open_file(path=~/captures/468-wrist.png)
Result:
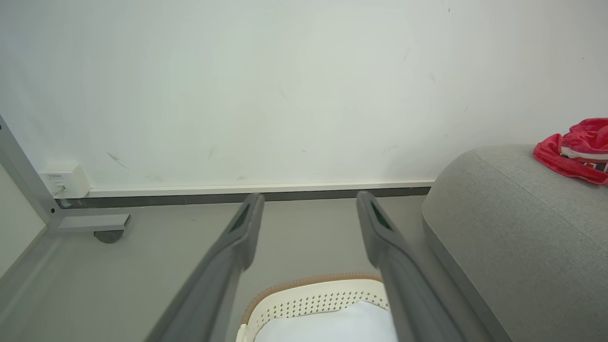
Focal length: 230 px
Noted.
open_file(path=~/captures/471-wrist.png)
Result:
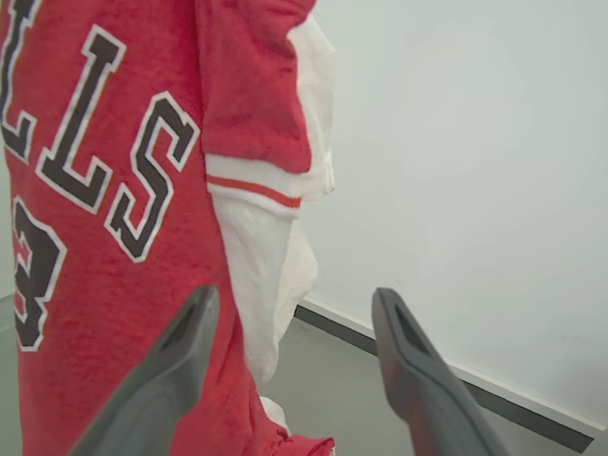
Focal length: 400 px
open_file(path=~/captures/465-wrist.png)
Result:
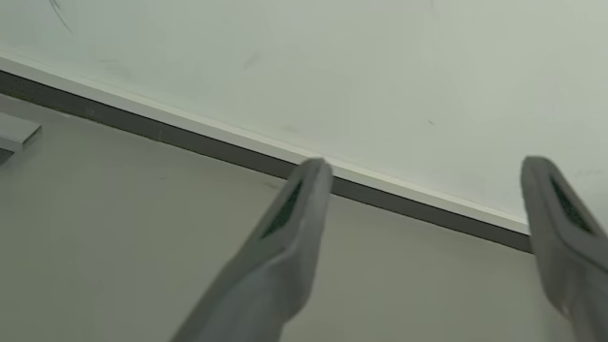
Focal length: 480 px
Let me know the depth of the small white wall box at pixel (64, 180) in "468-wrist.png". Approx. 62.3 cm
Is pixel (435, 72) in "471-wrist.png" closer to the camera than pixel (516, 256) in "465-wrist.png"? Yes
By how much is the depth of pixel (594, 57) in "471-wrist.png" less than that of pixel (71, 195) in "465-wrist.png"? 22.3 cm
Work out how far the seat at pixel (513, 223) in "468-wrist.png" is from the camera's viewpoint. Approx. 42.5 cm
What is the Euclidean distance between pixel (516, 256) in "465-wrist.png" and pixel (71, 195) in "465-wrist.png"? Approx. 73.0 cm
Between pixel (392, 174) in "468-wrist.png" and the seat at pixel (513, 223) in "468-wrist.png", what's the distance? Approx. 45.7 cm
